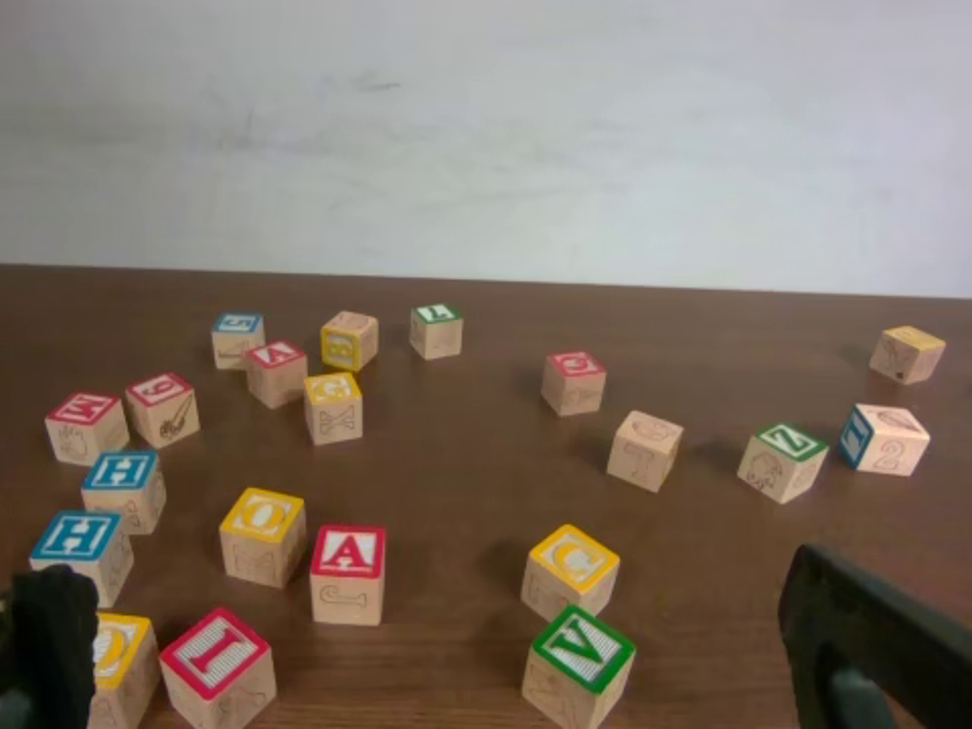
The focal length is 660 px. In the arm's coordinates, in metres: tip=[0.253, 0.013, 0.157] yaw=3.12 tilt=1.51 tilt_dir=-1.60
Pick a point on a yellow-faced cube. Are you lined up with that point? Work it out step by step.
Yellow-faced cube: at (572, 565)
Spot straight below the gripper: below the image
Offset right in the image ≈ 0.073 m
Offset up in the image ≈ 0.139 m
Image right, in the arm's axes = (cos(yaw), sin(yaw)) = (cos(3.12), sin(3.12)) = (-1.000, 0.022)
Image up, in the arm's axes = (-sin(yaw), cos(yaw)) = (-0.022, -1.000)
Move = offset right × image right + offset up × image up = 0.073 × (-1.000, 0.022) + 0.139 × (-0.022, -1.000) = (-0.076, -0.137) m
New position = tip + move = (0.253, 0.013) + (-0.076, -0.137) = (0.177, -0.124) m
Length of the move = √((-0.076)² + (-0.137)²) = 0.157 m
Lined up (within 0.02 m)? 0.157 ≥ 0.02, so no
